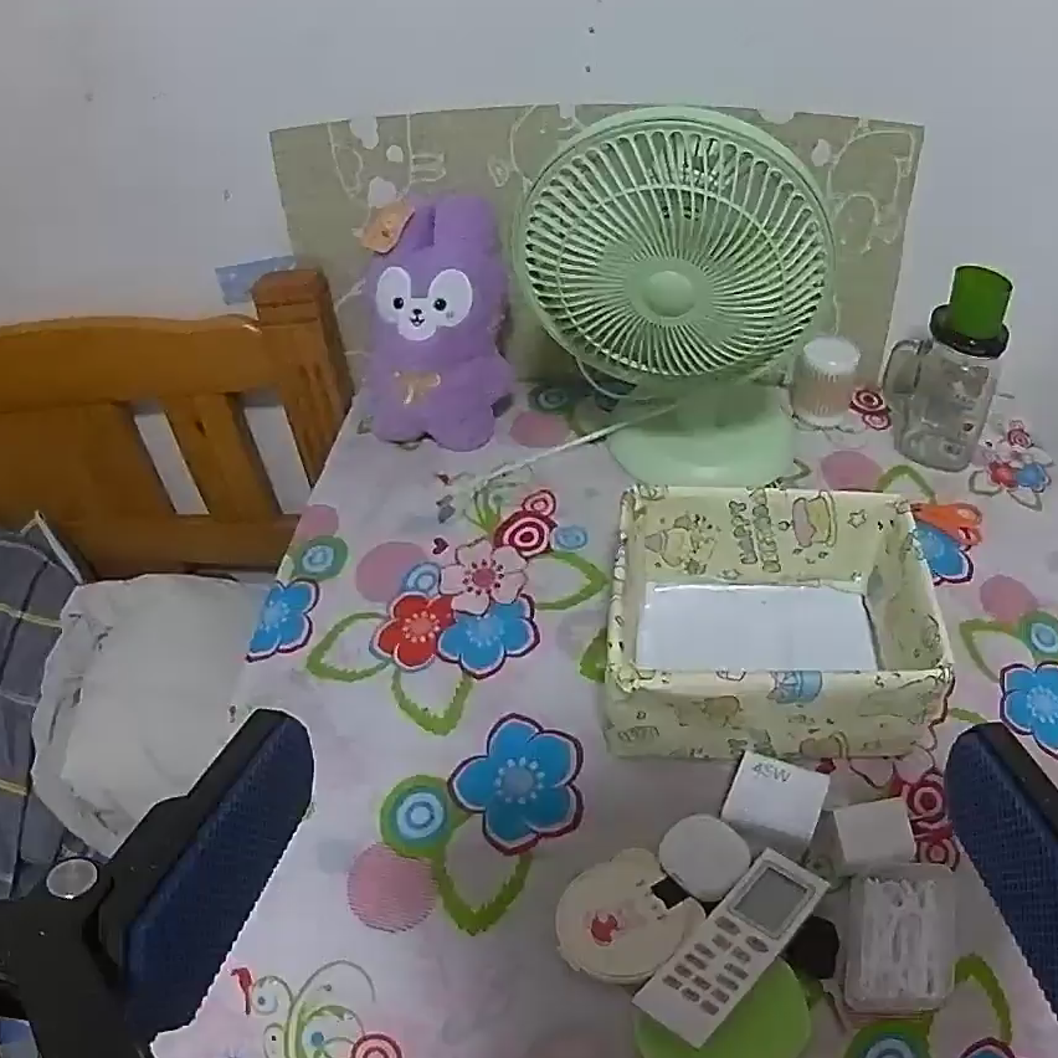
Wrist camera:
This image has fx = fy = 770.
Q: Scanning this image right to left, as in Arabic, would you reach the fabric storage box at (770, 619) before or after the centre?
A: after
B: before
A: B
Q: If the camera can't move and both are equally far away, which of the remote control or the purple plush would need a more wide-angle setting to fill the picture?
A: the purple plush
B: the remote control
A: A
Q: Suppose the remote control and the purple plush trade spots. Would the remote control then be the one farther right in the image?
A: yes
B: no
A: B
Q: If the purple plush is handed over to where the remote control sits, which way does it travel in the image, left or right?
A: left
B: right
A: B
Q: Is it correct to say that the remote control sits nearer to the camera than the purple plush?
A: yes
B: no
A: A
